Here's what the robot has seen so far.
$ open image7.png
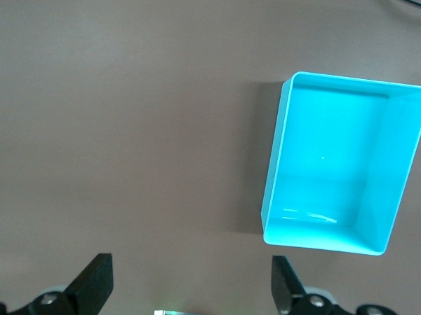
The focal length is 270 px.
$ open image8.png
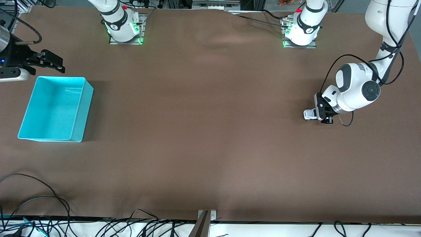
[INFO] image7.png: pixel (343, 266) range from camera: 63.9cm
